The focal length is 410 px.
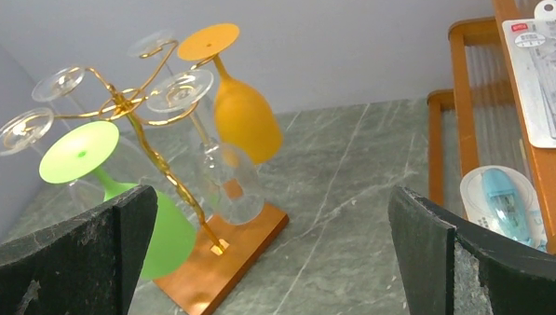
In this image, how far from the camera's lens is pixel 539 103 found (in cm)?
30.1

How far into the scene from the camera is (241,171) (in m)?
0.455

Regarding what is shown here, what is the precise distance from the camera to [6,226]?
919 mm

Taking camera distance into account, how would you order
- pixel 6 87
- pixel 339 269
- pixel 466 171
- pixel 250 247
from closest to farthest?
pixel 466 171
pixel 339 269
pixel 250 247
pixel 6 87

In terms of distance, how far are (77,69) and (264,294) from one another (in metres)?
0.396

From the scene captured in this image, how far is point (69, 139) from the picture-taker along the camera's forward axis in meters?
0.383

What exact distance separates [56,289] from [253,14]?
28.05 inches

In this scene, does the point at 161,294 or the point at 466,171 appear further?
the point at 161,294

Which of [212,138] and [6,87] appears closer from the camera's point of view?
[212,138]

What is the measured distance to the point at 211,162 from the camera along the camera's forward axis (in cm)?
44.4

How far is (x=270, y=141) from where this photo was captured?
0.527 meters

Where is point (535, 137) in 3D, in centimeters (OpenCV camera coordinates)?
(18.3, -1.4, 28.1)

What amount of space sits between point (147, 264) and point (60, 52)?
69.6cm

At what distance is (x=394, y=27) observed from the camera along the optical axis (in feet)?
2.280

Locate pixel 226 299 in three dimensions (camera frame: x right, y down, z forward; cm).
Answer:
(-7.7, 21.3, 61.2)

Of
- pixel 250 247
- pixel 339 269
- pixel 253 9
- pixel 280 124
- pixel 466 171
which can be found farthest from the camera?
pixel 280 124

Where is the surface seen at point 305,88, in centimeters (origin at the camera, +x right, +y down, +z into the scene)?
(5.6, -14.4, 83.5)

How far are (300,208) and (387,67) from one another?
1.033 feet

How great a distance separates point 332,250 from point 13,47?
0.862 meters

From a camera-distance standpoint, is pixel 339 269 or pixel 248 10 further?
pixel 248 10

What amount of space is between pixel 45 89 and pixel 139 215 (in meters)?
0.442

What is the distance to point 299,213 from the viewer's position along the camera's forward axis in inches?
26.88

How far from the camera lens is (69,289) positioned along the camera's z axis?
0.094 m
